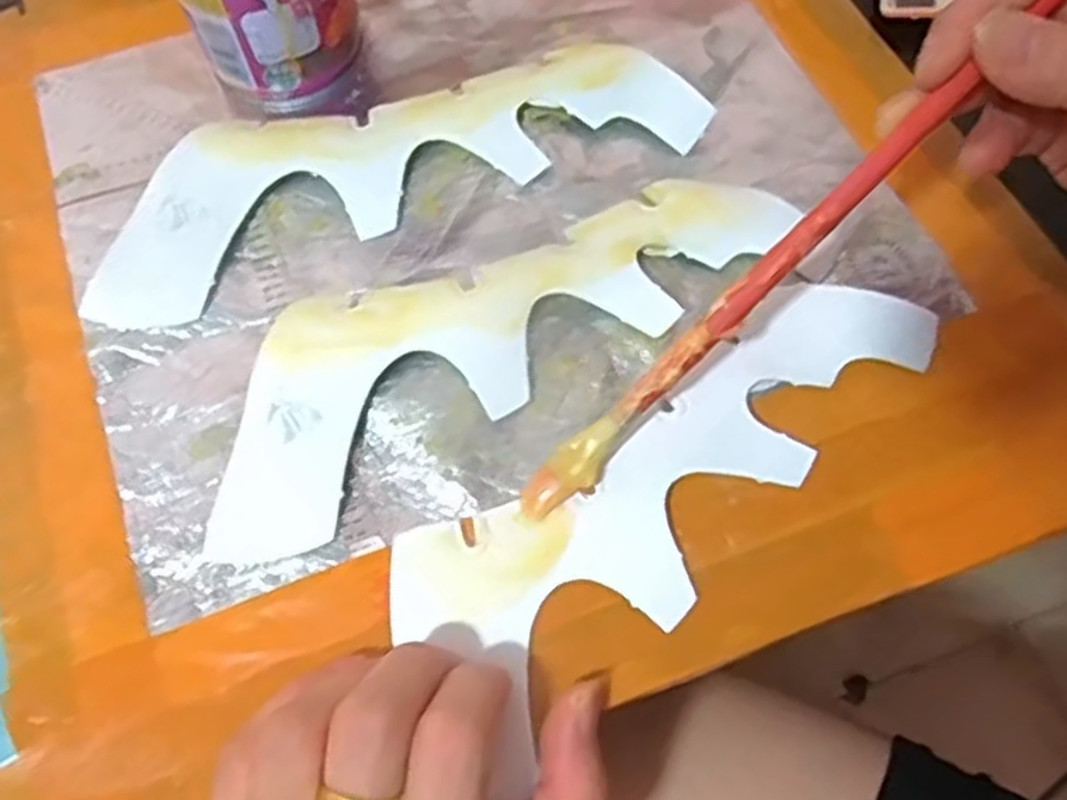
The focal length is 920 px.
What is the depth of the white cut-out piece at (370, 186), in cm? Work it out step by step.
Edge pixels: (81, 309), (707, 99)
Physical size ≈ 24.6 cm
Size in pixels = √((707 − 81)² + (309 − 99)²) = 660 px
Depth = focal length × physical size / size in pixels = 920 × 24.6 / 660 = 34.3 cm
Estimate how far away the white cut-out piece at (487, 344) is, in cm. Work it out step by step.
Edge pixels: (205, 554), (780, 198)
Physical size ≈ 22.9 cm
Size in pixels = √((780 − 205)² + (554 − 198)²) = 676 px
Depth = focal length × physical size / size in pixels = 920 × 22.9 / 676 = 31.2 cm
